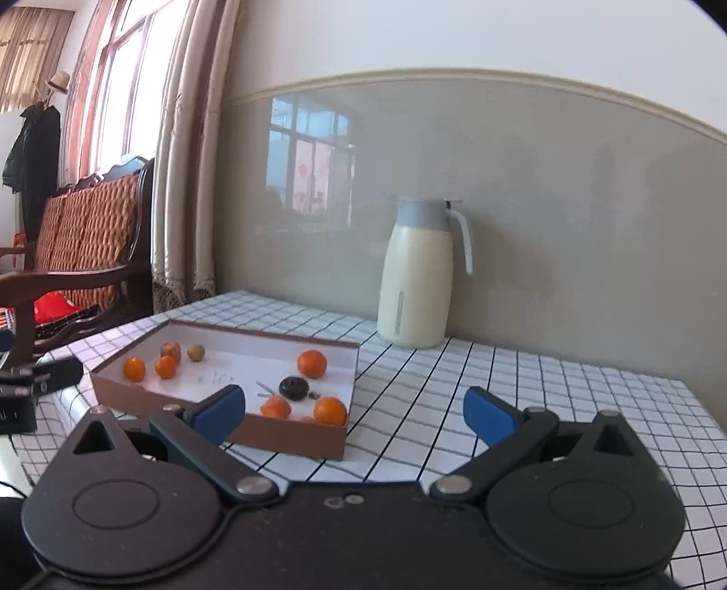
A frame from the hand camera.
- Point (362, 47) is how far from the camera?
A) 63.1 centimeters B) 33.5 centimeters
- A
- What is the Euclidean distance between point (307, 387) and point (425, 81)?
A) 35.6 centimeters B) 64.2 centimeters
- B
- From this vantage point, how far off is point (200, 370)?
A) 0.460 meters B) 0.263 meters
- A
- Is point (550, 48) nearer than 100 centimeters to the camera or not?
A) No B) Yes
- B
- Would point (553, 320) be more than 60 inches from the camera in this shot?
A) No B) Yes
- A
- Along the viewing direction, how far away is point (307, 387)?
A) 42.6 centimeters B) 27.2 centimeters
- A
